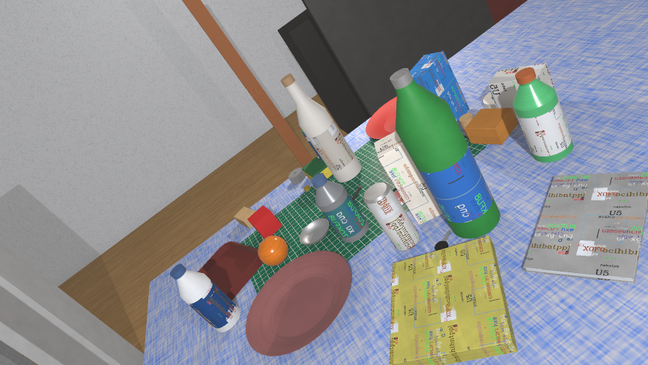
(1) What depth would a depth sensor at the camera report for the surface at (x=403, y=176)?
Solution: About 797mm.
(2) Measure how far the gear at (x=296, y=176) and the box at (x=244, y=216) are from each other.
Solution: They're about 188mm apart.
(3) How far off is the gear at (x=296, y=176) from whoever took this picture?
Solution: The gear at (x=296, y=176) sits about 1266mm away.
(4) What's the as-the-crow-flies distance from the bottle at (x=323, y=133) to the surface at (x=380, y=174)?
Solution: Straight line: 169mm.
(5) Tell me the distance from the camera to the bottle at (x=323, y=133).
Solution: It's roughly 1061mm from the lens.
